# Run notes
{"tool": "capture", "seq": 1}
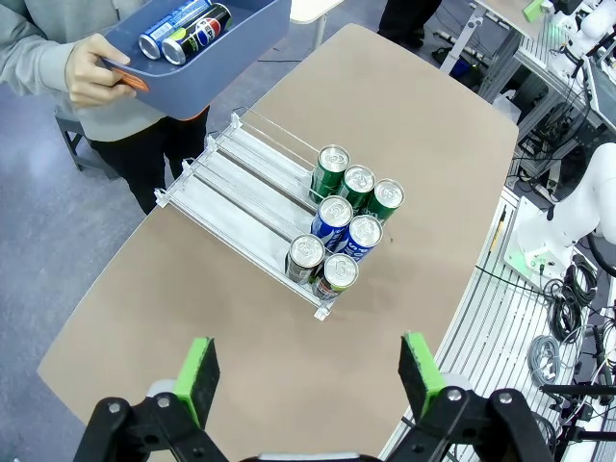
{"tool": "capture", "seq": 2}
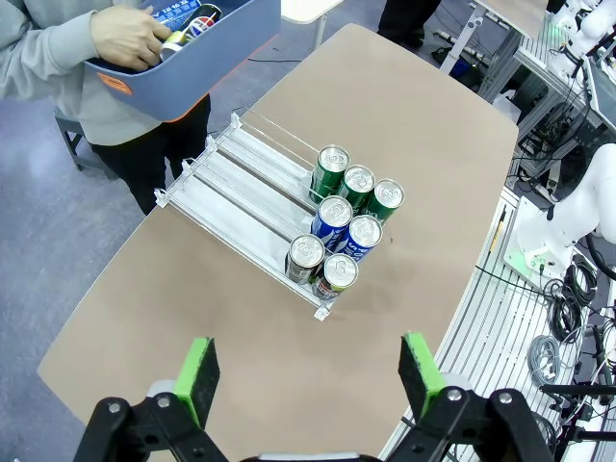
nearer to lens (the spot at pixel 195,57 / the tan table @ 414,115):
the spot at pixel 195,57
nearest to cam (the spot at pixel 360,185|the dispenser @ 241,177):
the spot at pixel 360,185
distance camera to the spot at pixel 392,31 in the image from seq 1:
2050 mm
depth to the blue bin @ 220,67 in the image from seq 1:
424 mm
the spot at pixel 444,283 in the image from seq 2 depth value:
652 mm
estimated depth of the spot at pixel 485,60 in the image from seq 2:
2284 mm
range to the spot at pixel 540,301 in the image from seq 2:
828 mm
